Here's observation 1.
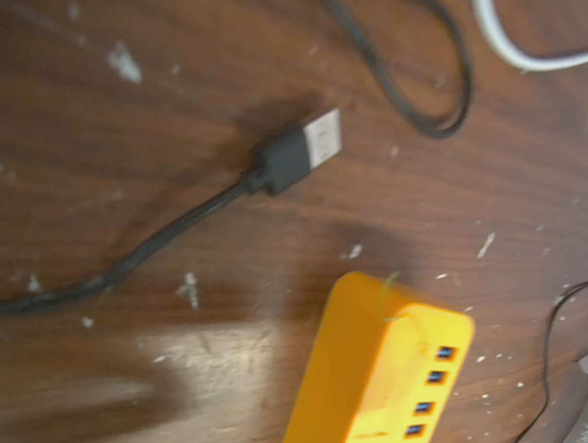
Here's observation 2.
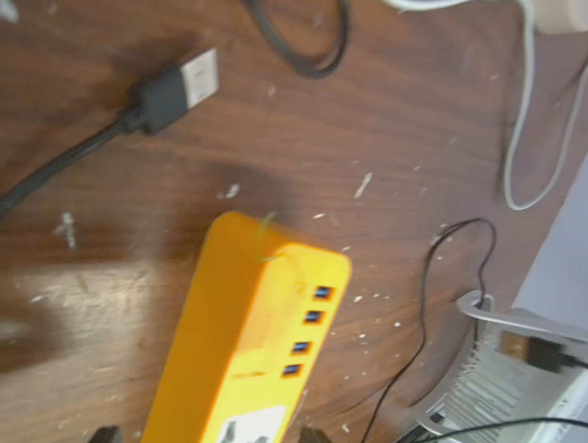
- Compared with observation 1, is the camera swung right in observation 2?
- Yes
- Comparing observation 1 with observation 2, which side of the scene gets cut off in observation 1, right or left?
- Right
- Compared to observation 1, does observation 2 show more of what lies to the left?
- No
